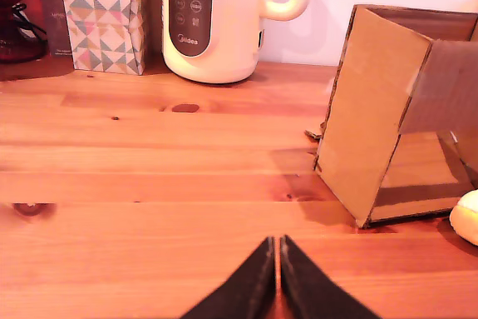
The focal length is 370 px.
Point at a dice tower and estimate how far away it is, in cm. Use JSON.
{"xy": [372, 121], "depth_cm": 30.2}
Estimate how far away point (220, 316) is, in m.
0.079
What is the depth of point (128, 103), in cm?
48.3
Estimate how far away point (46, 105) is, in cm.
45.6
